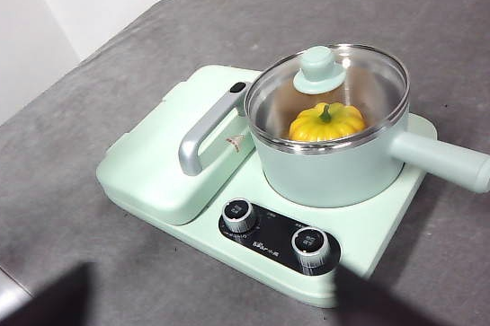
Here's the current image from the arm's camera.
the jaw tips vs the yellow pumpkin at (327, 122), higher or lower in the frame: Lower.
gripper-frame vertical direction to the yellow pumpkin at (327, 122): Down.
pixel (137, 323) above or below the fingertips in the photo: Below.
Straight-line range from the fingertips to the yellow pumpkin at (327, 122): 13.4 inches.
